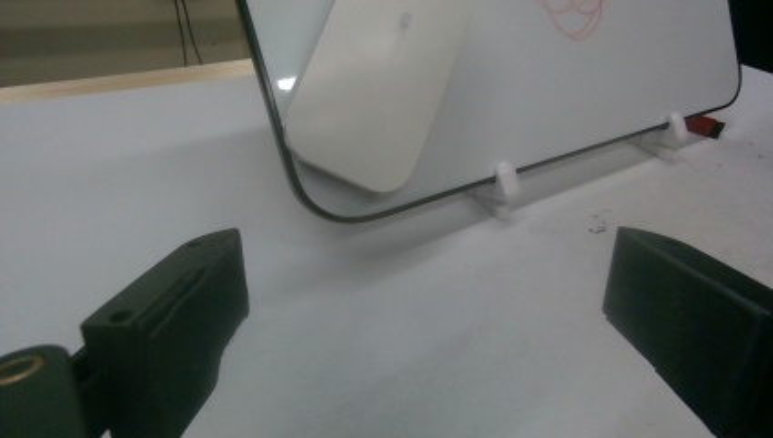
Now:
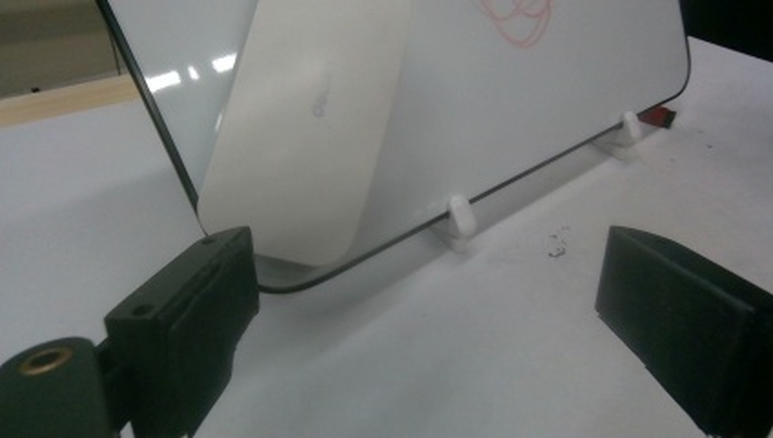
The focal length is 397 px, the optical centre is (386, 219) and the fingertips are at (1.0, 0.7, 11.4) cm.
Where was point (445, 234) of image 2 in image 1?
[490, 201]
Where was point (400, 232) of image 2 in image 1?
[449, 187]
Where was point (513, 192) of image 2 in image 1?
[557, 174]
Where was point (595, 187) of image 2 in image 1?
[638, 180]
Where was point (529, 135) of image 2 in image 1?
[575, 120]
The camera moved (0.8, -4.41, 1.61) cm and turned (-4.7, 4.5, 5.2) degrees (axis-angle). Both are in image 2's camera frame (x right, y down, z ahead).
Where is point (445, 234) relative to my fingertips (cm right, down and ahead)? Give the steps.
Same point in image 1: (490, 201)
Lens distortion: small
Corrected for the turn = (490, 201) rotated by (4.7, -4.5, -5.2) degrees = (455, 161)
Disparity in y = 161 - 234 = -73 px
Pixels from centre = 161 - 219 = -58 px
Depth = (focal length * move down - pixels from centre * move ahead) / disparity = (397 * (-4.41) - (-58) * 1.61) / (-73) = (-1750.77 - (-93.38)) / (-73) = -1657.39 / (-73) = 22.7 cm
Right of the camera = (x - centre x) * depth / focal length = (445 - 386) * 22.7 / 397 = 3.4 cm
Down from the camera = (y - centre y) * depth / focal length = (234 - 219) * 22.7 / 397 = 0.9 cm
From the fingertips = (right, down, depth) - fingertips = (3.4, 0.9, 22.7) - (1.0, 0.7, 11.4) = (2.4, 0.2, 11.3) cm
Would the fingertips close on that exact spot? no
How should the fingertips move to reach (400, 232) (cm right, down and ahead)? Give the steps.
Same point in image 1: (449, 187)
Lens distortion: small
Corrected for the turn = (449, 187) rotated by (4.7, -4.5, -5.2) degrees = (413, 150)
Disparity in y = 150 - 232 = -82 px
Pixels from centre = 150 - 219 = -69 px
Depth = (focal length * move down - pixels from centre * move ahead) / disparity = (397 * (-4.41) - (-69) * 1.61) / (-82) = (-1750.77 - (-111.09)) / (-82) = -1639.68 / (-82) = 20.0 cm
Right of the camera = (x - centre x) * depth / focal length = (400 - 386) * 20.0 / 397 = 0.7 cm
Down from the camera = (y - centre y) * depth / focal length = (232 - 219) * 20.0 / 397 = 0.7 cm
From the fingertips = (right, down, depth) - fingertips = (0.7, 0.7, 20.0) - (1.0, 0.7, 11.4) = (-0.3, 0.0, 8.6) cm
Would the fingertips close on that exact spot? no
